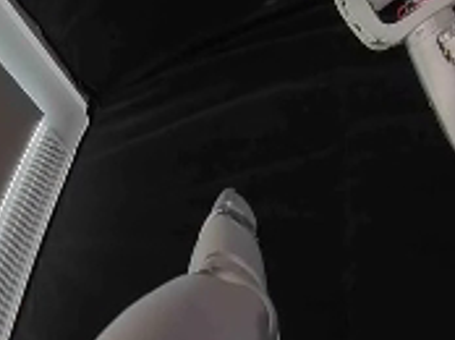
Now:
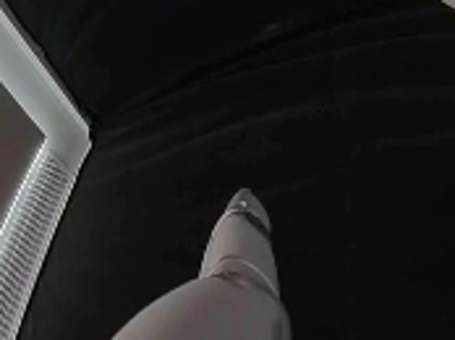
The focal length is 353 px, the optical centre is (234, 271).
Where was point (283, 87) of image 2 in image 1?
[282, 62]
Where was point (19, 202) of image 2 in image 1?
[18, 180]
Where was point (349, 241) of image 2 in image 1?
[346, 215]
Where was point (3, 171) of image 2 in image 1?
[2, 149]
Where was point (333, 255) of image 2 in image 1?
[331, 228]
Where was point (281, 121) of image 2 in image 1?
[279, 96]
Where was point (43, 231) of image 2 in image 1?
[42, 208]
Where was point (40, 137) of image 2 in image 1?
[38, 114]
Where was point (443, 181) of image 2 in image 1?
[440, 157]
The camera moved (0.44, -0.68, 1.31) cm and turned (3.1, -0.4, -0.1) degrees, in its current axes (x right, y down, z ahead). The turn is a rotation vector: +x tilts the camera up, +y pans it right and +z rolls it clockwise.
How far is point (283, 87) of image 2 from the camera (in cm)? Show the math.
Match in image 1: (282, 62)
Lens distortion: too large to triangulate
Depth ≈ 107.3 cm
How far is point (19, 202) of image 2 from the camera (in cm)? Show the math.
Match in image 1: (18, 180)
Lens distortion: too large to triangulate
Depth ≈ 125.6 cm
